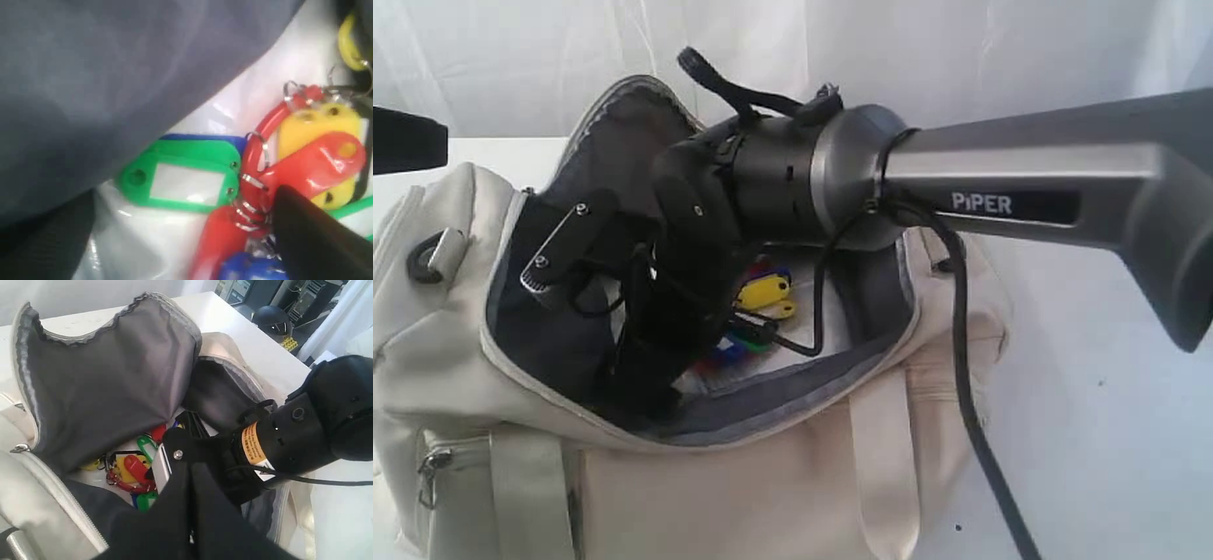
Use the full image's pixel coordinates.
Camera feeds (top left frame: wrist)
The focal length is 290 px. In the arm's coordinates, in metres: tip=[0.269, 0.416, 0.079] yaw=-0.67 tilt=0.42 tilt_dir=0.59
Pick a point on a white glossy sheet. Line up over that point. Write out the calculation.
White glossy sheet: at (145, 250)
Spot straight below the gripper: (184, 204)
Offset right in the picture: about -0.016 m
Offset up in the picture: about -0.012 m
Picture right, in the arm's axes = (cos(yaw), sin(yaw)) = (cos(-0.67), sin(-0.67)) = (0.784, -0.621)
Picture up, in the arm's axes = (-sin(yaw), cos(yaw)) = (0.621, 0.784)
Move = offset right * picture right + offset up * picture up = -0.016 * (0.784, -0.621) + (-0.012) * (0.621, 0.784) = (-0.020, 0.001) m
New position = tip + move = (0.269, 0.416) + (-0.020, 0.001) = (0.249, 0.417) m
Length of the move = sqrt((-0.020)^2 + 0.001^2) = 0.02002 m
Lined up before the move (within 0.02 m)? 0.02002 >= 0.02, so no
